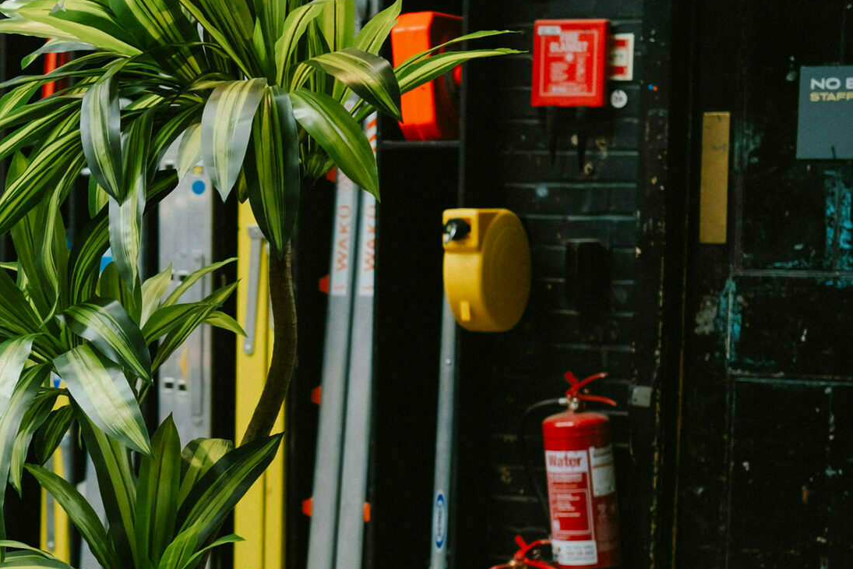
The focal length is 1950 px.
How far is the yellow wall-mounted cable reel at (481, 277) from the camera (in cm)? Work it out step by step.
Edges: (485, 208), (485, 331)
Real span ≈ 27.2 cm
Span in pixels = 331 - 208 = 123 px
Distance from the camera = focal length · real span / span in pixels = 1950 · 27.2 / 123 = 431.2 cm
